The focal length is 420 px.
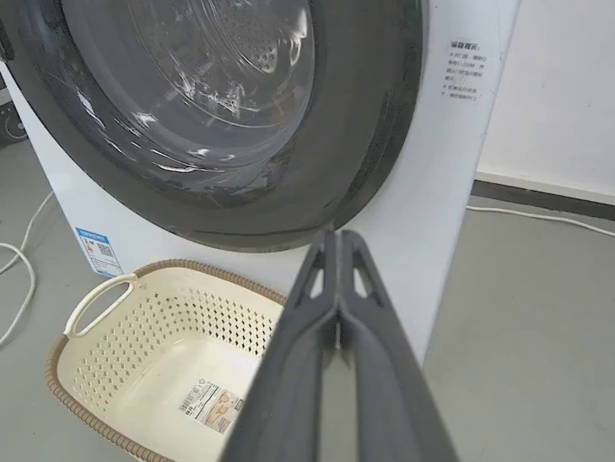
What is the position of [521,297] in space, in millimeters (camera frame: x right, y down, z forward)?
(395, 123, 747)

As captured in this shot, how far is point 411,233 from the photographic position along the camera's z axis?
45.1 centimetres

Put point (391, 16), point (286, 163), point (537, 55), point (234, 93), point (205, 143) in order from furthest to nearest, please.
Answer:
point (537, 55), point (205, 143), point (234, 93), point (286, 163), point (391, 16)

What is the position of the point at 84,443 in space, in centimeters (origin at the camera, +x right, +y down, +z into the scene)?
(-30.5, 29.2, 58.0)

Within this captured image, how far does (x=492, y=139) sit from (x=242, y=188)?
662mm

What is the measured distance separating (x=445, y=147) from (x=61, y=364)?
1.663ft

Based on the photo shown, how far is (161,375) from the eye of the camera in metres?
0.65

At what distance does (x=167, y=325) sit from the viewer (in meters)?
0.68

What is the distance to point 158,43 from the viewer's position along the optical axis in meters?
0.48

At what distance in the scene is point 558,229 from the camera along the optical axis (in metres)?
0.88

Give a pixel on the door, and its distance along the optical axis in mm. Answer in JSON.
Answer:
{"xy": [195, 62], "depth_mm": 471}

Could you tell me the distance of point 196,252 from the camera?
62.6 centimetres

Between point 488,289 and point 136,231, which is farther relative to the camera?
point 488,289

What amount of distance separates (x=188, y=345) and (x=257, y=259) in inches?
8.68

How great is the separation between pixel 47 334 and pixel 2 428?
0.16 metres

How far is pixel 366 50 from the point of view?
0.32 m

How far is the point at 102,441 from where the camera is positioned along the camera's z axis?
1.907 ft

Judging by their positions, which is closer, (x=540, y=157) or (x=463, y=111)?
(x=463, y=111)
